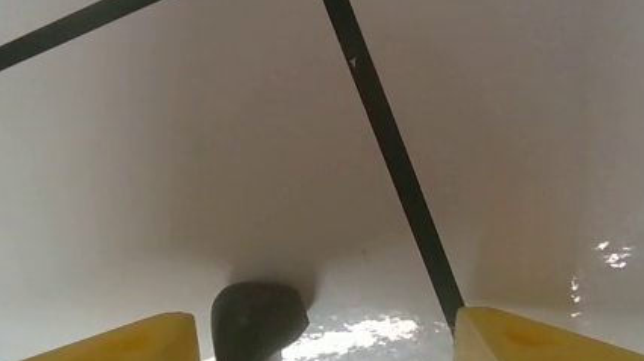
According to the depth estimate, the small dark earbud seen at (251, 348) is 10 centimetres from the camera.
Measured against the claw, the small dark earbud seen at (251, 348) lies left.
